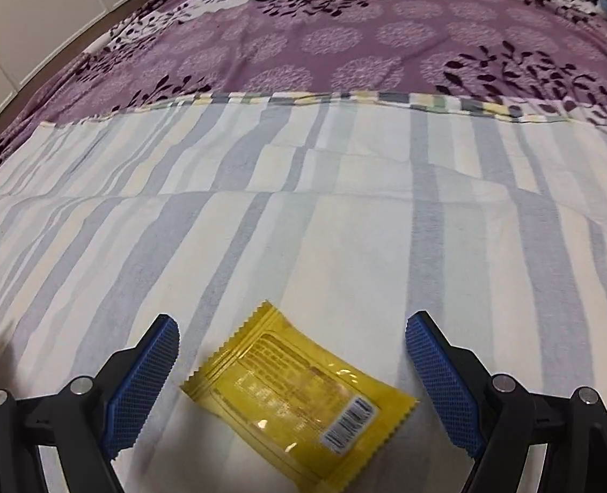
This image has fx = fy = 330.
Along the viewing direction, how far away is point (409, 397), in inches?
Approximately 4.2 inches.
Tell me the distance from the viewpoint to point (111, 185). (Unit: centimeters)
The camera is 31.7 centimeters from point (111, 185).
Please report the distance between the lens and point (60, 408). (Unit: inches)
It's 2.3 inches away.
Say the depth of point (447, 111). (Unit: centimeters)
29.8 centimeters.
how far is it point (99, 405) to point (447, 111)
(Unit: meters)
Roughly 0.355 meters.
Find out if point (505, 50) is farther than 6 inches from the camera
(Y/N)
Y
